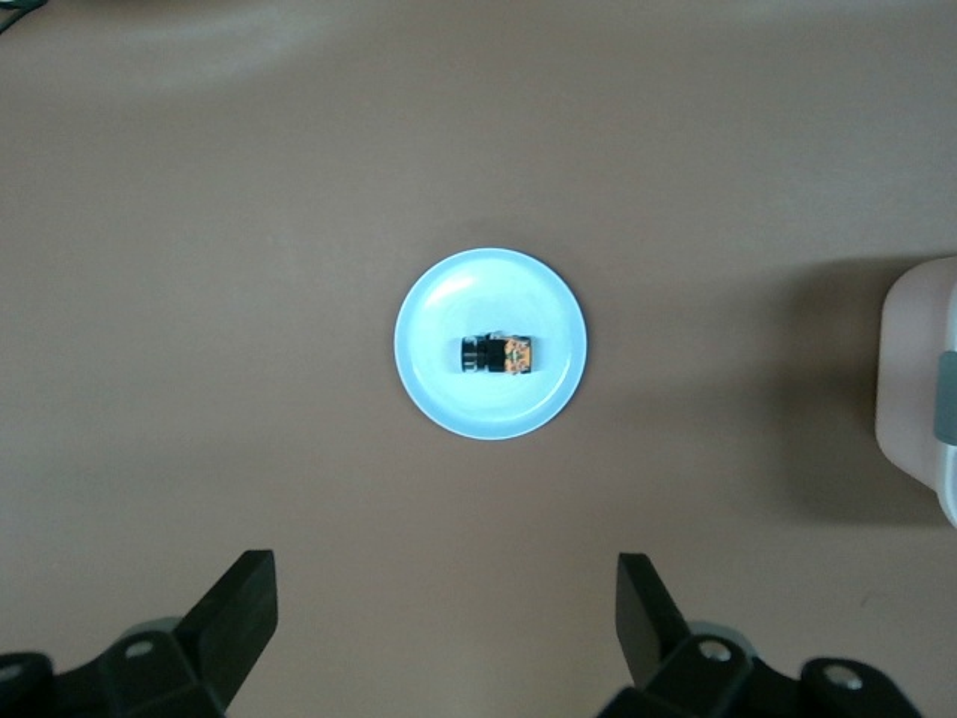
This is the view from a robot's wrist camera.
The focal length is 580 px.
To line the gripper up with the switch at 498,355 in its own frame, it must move 4 centimetres up.
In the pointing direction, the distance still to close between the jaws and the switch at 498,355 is 39 centimetres.
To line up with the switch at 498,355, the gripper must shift right.
